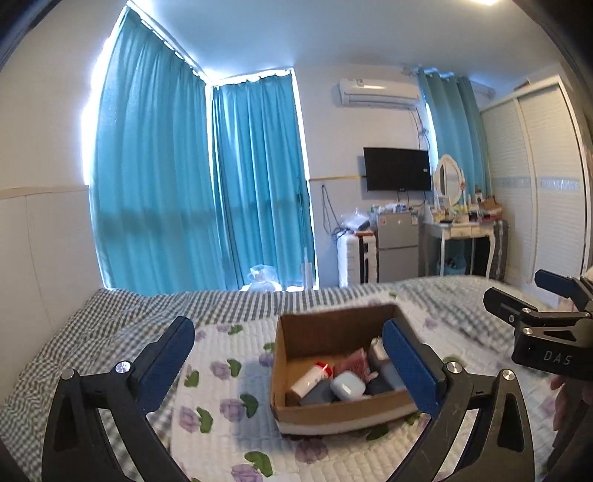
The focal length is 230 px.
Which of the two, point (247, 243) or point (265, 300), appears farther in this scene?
point (247, 243)

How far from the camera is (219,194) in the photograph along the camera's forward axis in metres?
2.175

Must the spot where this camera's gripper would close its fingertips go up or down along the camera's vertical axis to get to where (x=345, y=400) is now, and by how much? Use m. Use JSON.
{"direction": "down", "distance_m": 0.172}

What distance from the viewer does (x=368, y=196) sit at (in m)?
2.058

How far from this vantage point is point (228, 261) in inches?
90.87

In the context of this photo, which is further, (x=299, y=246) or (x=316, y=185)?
(x=299, y=246)

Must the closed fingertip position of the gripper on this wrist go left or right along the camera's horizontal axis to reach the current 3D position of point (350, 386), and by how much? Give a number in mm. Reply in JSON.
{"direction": "right", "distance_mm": 90}

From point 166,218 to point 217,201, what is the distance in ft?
3.081

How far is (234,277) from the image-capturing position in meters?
2.356

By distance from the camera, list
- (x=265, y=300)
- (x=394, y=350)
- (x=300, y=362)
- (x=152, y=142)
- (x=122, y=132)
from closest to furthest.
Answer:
(x=394, y=350) → (x=300, y=362) → (x=265, y=300) → (x=122, y=132) → (x=152, y=142)

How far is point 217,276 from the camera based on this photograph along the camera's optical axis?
6.727 feet

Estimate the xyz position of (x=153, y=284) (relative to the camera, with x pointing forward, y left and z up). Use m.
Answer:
(1.182, 0.803, -0.181)

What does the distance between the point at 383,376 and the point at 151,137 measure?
1.596 m

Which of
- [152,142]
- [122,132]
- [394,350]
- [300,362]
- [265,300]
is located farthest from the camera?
[152,142]

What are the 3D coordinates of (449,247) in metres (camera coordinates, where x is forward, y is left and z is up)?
(1.898, -1.636, 0.064)

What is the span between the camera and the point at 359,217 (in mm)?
1841

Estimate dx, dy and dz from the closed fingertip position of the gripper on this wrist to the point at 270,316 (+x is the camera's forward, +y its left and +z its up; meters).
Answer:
(0.432, 0.046, -0.122)

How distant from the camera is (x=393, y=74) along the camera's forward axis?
5.697 feet

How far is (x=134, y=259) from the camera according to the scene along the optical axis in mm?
1045

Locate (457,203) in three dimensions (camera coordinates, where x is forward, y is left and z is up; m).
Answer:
(1.863, -1.766, 0.531)

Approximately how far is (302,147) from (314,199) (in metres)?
0.543

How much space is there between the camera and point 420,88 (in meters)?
1.704

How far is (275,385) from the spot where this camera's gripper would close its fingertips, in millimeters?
186

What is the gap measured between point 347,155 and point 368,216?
2.155ft

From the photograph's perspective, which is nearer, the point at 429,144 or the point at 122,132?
the point at 122,132

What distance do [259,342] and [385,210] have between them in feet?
5.659

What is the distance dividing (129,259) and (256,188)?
150.1 cm
